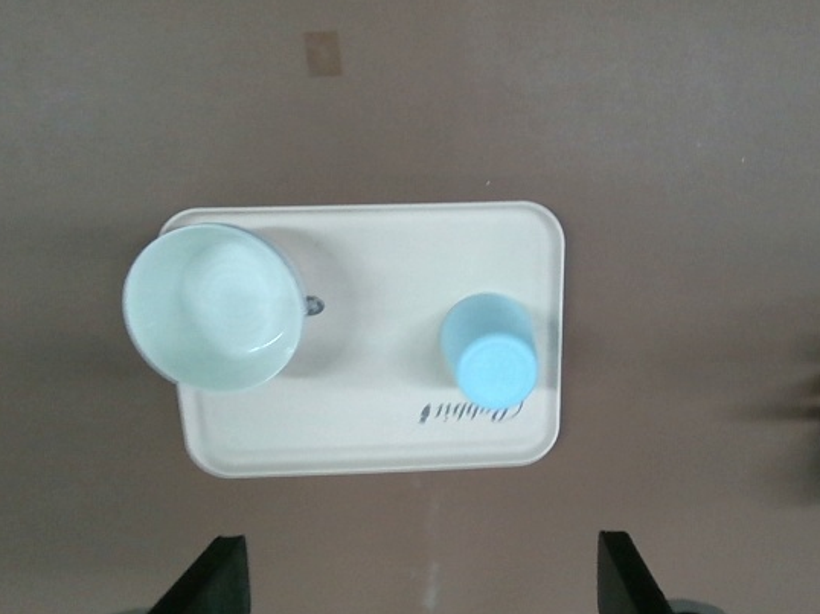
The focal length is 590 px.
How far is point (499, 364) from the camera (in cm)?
39.4
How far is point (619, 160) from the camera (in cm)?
44.9
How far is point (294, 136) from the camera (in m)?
0.43
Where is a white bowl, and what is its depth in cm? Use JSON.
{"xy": [212, 299], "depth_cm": 43.4}
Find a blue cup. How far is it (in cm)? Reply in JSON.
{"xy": [486, 329], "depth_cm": 40.2}
